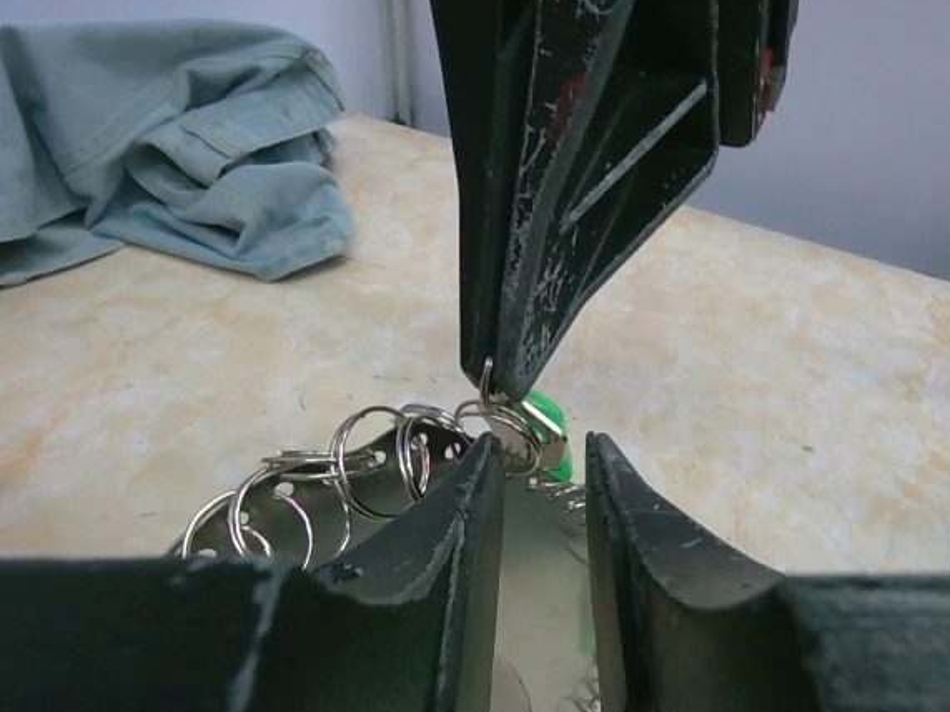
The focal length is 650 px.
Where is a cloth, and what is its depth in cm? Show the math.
Position in the image: (175, 138)
Edge pixels: (172, 22), (177, 255)
Size in the image = sqrt((177 - 172)**2 + (255 - 22)**2) = 233 px
Real size ~ 18.5 cm
Depth = focal length * real size / size in the image = 650 * 18.5 / 233 = 51.6 cm
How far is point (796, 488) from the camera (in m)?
0.364
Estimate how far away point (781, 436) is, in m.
0.397
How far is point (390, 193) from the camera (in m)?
0.633
